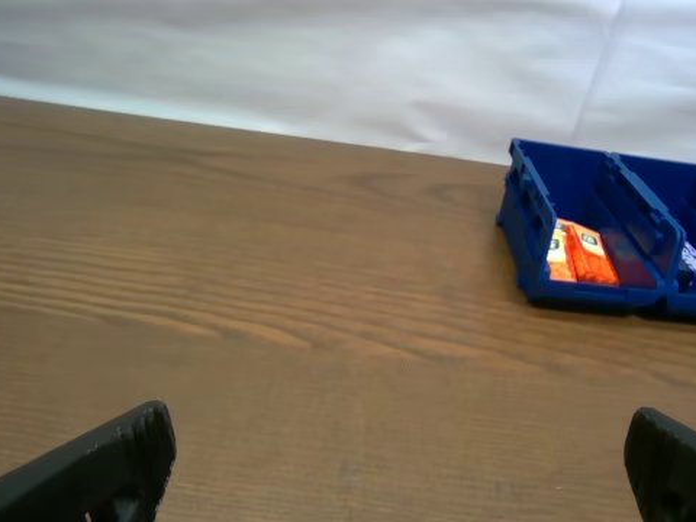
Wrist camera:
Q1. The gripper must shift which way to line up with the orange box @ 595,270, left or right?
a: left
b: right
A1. b

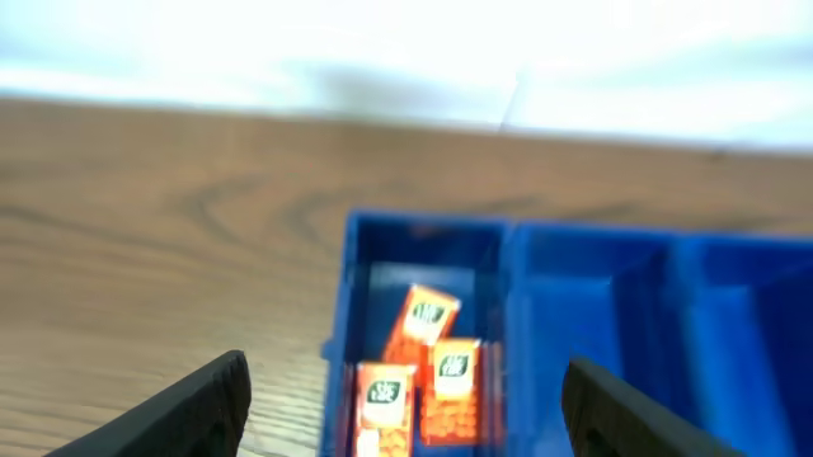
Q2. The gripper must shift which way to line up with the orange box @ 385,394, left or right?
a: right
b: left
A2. b

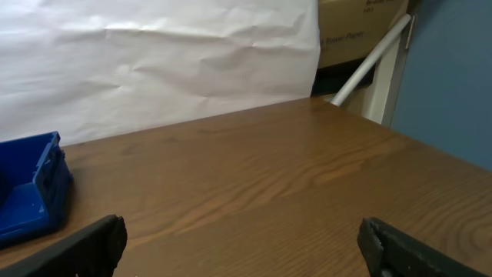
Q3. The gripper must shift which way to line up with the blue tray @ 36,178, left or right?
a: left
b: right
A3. a

